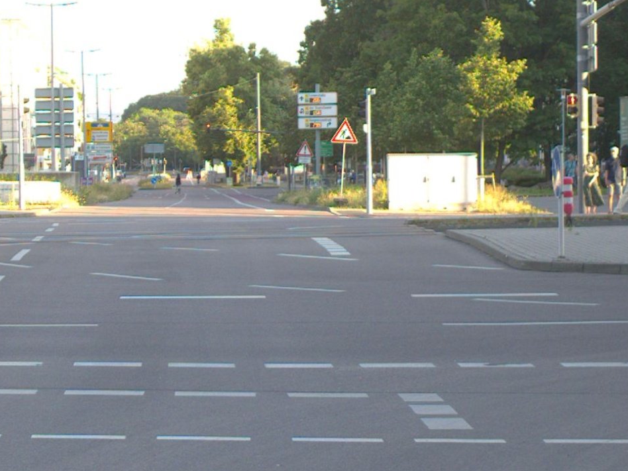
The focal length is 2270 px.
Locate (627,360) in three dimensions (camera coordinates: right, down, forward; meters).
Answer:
(2.31, 0.91, 16.88)

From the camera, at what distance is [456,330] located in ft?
63.0

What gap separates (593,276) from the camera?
2554 cm

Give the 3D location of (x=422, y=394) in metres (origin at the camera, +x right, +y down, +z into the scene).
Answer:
(0.70, 1.03, 14.87)

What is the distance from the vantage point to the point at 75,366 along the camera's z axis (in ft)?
53.6

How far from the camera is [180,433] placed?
1261 centimetres

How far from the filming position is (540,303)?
22.0 m

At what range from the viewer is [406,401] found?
14.5 metres

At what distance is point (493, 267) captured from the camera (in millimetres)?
27064

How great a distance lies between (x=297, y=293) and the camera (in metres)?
23.5

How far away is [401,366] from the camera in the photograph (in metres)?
16.6

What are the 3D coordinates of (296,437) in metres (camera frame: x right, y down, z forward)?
(-0.10, 1.11, 12.59)
